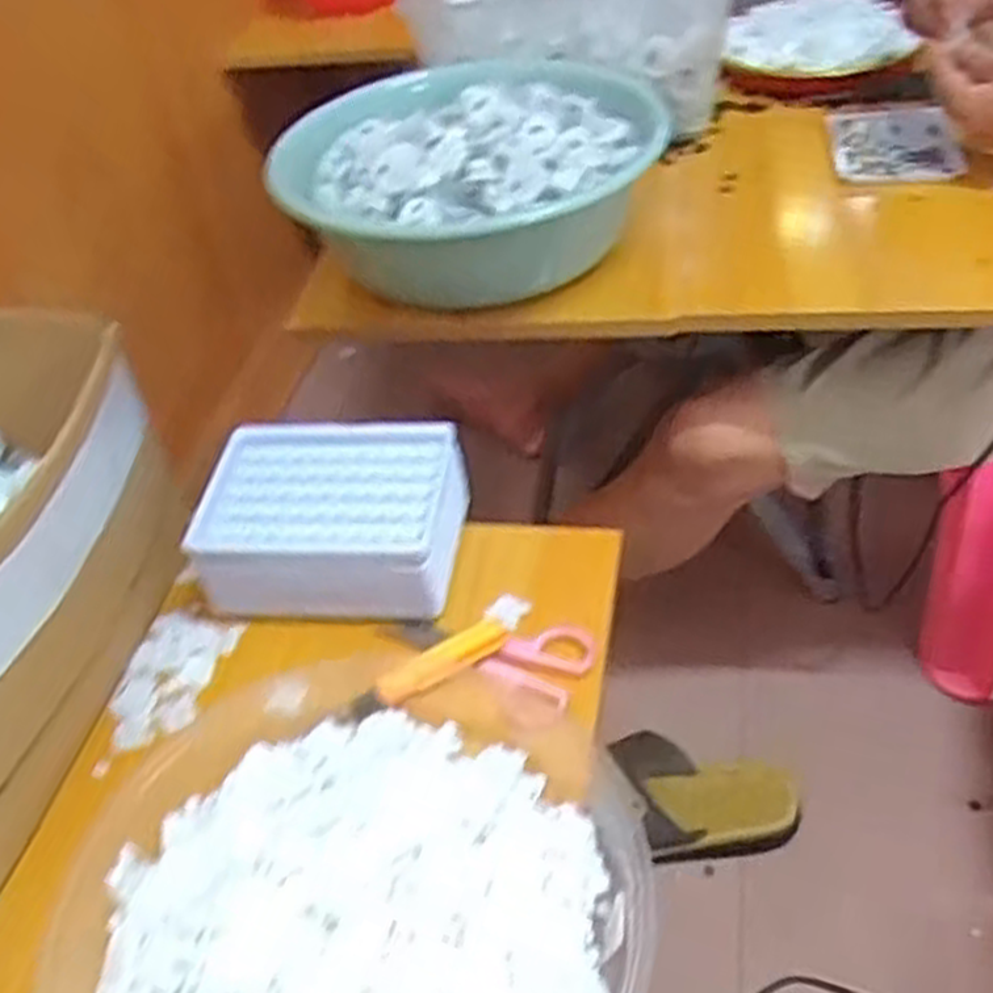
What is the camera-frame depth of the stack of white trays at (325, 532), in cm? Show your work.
Edges: (188, 525), (464, 523)
True span parallel to the image plane ≈ 15.4 cm
Span in the image = √((464 − 188)² + (525 − 523)²) = 276 px
Focal length ≈ 1030 px
Depth = focal length × true span ÷ span in the image = 1030 × 15.4 ÷ 276 = 57.5 cm
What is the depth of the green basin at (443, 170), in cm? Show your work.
Edges: (266, 191), (671, 127)
True span parallel to the image plane ≈ 32.0 cm
Span in the image = √((671 − 266)² + (191 − 127)²) = 410 px
Depth = focal length × true span ÷ span in the image = 1030 × 32.0 ÷ 410 = 80.4 cm
